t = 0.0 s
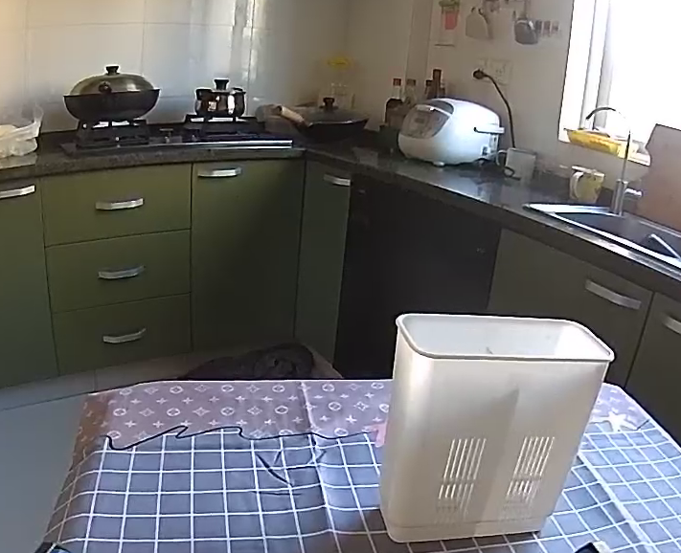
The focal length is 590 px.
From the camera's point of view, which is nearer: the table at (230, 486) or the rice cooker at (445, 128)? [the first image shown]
The table.
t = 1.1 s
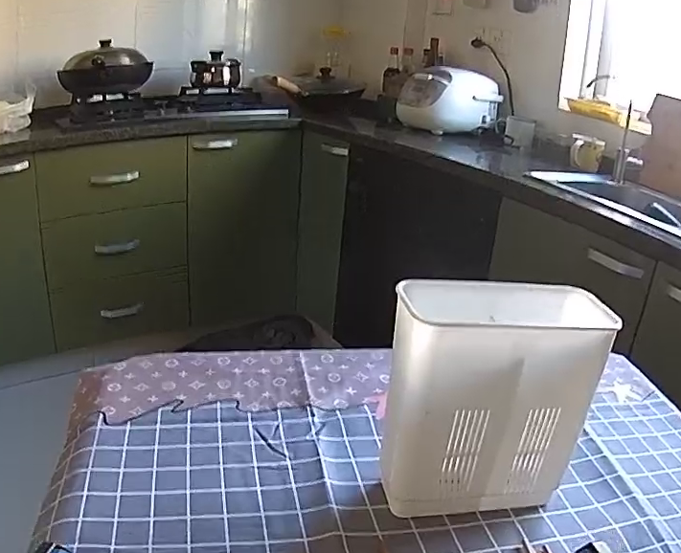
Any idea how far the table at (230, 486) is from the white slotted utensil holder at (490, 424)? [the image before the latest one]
21cm.
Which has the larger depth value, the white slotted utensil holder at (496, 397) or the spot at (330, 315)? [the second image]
The spot at (330, 315).
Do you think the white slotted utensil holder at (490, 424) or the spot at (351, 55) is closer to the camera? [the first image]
The white slotted utensil holder at (490, 424).
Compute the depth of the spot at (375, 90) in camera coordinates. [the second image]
223cm.
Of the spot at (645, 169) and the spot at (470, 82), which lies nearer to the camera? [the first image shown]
The spot at (645, 169).
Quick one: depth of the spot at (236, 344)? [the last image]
202cm.
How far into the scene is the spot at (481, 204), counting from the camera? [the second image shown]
132cm.
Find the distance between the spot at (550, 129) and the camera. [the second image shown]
177cm.
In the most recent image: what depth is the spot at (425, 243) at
151cm.
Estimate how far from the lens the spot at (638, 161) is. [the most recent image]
144cm.
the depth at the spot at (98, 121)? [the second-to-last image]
180cm.
